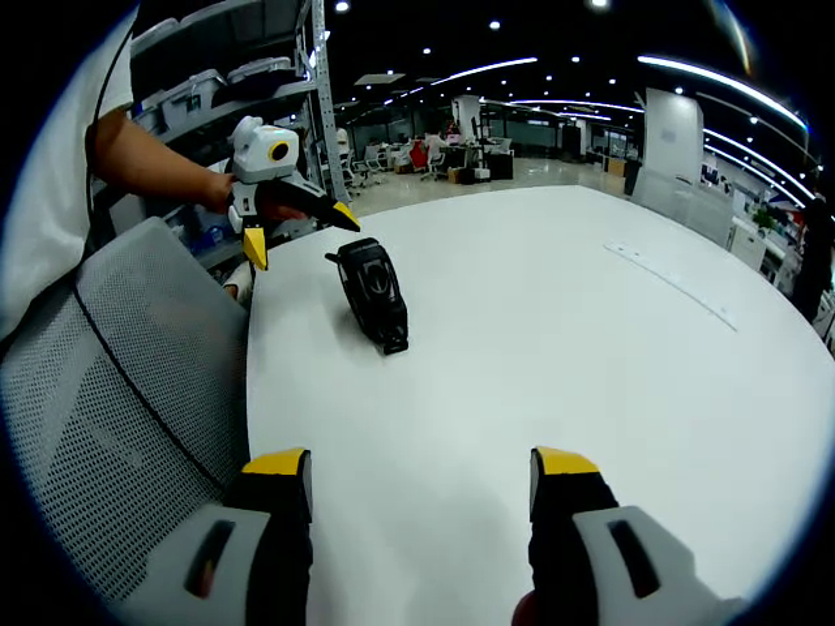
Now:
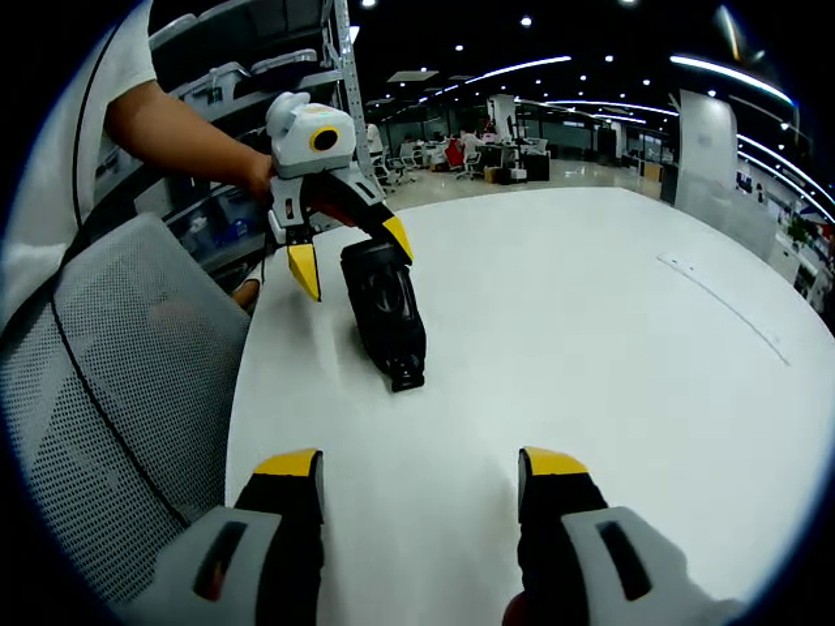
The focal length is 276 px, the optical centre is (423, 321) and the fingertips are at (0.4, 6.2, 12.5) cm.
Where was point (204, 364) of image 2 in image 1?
[210, 356]
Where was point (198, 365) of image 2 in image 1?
[206, 357]
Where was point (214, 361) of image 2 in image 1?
[220, 353]
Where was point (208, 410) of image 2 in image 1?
[218, 396]
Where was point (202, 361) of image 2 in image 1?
[209, 353]
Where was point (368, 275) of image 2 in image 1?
[363, 266]
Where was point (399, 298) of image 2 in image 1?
[387, 282]
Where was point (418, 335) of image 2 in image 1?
[401, 312]
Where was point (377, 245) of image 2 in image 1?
[368, 244]
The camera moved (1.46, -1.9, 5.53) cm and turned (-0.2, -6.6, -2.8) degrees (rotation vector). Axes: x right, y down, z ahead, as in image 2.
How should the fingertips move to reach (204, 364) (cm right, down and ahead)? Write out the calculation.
Match in image 1: (210, 356)
Lens distortion: too large to triangulate
Depth ≈ 20.0 cm
Right of the camera ≈ -20.9 cm
Down from the camera ≈ 4.1 cm
From the fingertips = (right, down, depth) − fingertips = (-20.9, 4.1, 20.0) − (0.4, 6.2, 12.5) = (-21.3, -2.1, 7.5) cm
Between the fingers? no
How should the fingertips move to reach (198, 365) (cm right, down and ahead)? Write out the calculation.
Match in image 1: (206, 357)
Lens distortion: too large to triangulate
Depth ≈ 19.3 cm
Right of the camera ≈ -21.0 cm
Down from the camera ≈ 4.2 cm
From the fingertips = (right, down, depth) − fingertips = (-21.0, 4.2, 19.3) − (0.4, 6.2, 12.5) = (-21.4, -2.0, 6.8) cm
Between the fingers? no
